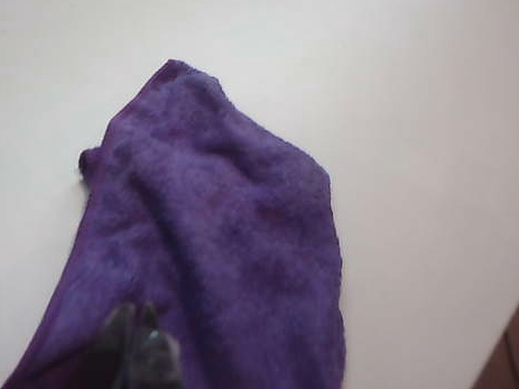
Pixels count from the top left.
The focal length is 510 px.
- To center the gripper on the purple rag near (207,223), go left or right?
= right
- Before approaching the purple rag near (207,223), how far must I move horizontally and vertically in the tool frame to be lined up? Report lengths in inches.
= 0.7 to the right and 3.3 down
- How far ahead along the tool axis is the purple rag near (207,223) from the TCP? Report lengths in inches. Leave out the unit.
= 5.0
